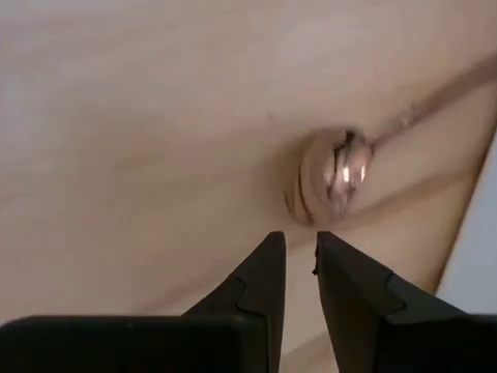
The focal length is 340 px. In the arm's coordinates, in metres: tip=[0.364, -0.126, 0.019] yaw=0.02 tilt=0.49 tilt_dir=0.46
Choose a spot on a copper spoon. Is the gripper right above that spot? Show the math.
Copper spoon: pixel (331, 178)
Spot straight below the gripper: (266, 230)
Gap right in the picture ~ 0.017 m
Gap up in the picture ~ 0.021 m
Picture right, in the arm's axes = (cos(yaw), sin(yaw)) = (cos(0.02), sin(0.02)) = (1.000, 0.020)
Picture up, in the arm's axes = (-sin(yaw), cos(yaw)) = (-0.020, 1.000)
Move = gap right * picture right + gap up * picture up = 0.017 * (1.000, 0.020) + 0.021 * (-0.020, 1.000) = (0.017, 0.021) m
New position = tip + move = (0.364, -0.126) + (0.017, 0.021) = (0.381, -0.105) m
Length of the move = sqrt(0.017**2 + 0.021**2) = 0.027 m
Lined up (within 0.02 m)? 0.027 >= 0.02, so no
